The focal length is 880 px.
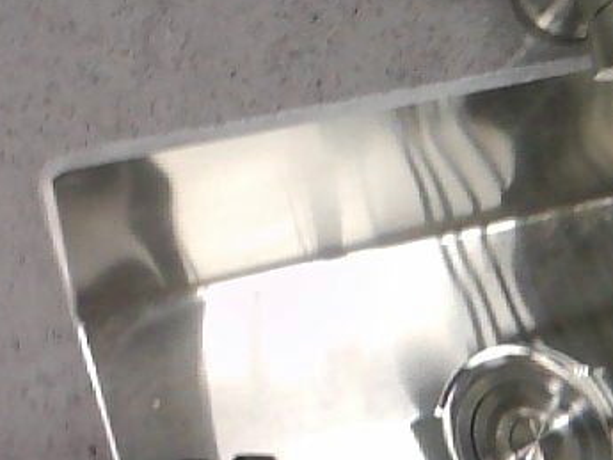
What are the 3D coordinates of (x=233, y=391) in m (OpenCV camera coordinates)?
(-0.047, 0.105, 0.561)

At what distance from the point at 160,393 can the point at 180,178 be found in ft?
0.566

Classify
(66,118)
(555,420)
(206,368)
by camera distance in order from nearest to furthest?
(66,118), (206,368), (555,420)

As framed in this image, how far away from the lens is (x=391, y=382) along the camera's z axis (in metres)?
0.592

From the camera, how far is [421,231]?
2.055 ft

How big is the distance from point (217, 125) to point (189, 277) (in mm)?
168

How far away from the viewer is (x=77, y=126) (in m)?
0.394

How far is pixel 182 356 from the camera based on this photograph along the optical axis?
561 millimetres

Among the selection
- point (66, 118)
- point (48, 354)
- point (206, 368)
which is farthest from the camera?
point (206, 368)

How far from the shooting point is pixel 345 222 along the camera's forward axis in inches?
22.50

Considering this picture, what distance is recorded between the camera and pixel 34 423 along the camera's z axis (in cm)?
33.6

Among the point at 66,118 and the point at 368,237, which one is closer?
the point at 66,118

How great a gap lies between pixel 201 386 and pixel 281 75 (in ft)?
0.732

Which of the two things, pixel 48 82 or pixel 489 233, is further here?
pixel 489 233

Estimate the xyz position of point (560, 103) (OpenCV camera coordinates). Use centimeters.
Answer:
(14.3, -7.1, 52.1)

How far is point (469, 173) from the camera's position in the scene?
1.860 ft

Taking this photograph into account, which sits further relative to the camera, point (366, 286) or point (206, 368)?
point (366, 286)

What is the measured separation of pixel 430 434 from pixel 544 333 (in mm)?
116

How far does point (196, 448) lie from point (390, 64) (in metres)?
0.263

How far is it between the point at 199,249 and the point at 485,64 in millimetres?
193

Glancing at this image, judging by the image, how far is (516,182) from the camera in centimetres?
60.5

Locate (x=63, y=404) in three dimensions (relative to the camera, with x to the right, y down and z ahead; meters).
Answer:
(-0.098, 0.070, 0.342)

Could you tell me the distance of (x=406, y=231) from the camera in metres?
0.618
